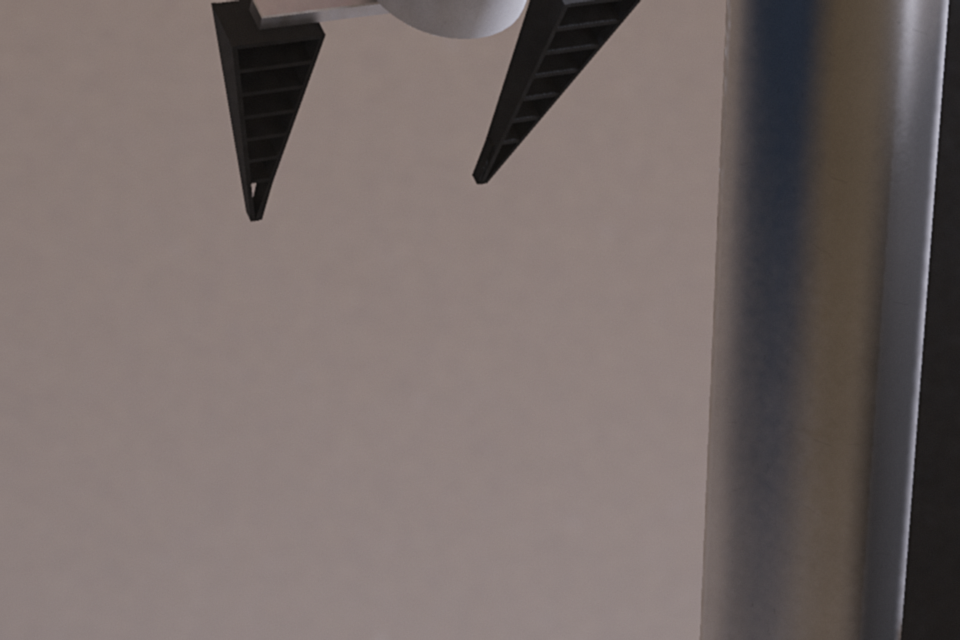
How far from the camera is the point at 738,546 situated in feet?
1.804

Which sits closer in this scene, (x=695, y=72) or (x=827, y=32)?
(x=827, y=32)

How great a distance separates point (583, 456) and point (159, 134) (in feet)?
4.015

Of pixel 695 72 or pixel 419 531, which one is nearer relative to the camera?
pixel 419 531

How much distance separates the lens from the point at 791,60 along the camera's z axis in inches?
19.88

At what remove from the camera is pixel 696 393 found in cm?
331.9

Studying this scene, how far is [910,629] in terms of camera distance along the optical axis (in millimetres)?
715

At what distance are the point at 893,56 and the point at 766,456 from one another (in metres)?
0.097

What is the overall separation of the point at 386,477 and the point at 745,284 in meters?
2.558

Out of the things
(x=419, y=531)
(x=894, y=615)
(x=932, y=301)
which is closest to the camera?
(x=894, y=615)

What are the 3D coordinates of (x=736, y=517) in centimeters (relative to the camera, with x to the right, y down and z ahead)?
(6.0, 4.6, 54.8)

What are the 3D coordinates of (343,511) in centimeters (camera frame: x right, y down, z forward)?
(-17.4, 24.5, 299.1)

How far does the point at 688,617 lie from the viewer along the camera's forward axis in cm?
282.5

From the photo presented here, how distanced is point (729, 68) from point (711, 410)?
8.5cm

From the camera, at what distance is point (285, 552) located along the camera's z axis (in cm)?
290.0

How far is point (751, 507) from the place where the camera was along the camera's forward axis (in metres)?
0.544

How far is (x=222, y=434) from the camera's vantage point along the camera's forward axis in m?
3.144

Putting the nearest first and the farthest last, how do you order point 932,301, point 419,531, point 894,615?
point 894,615
point 932,301
point 419,531

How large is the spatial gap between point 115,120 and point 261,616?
1514 mm

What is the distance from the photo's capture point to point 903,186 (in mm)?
516

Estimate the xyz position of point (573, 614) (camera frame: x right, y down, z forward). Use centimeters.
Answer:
(11.3, 35.4, 281.7)

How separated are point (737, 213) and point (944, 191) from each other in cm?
15.2

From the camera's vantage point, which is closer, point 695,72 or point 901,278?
point 901,278
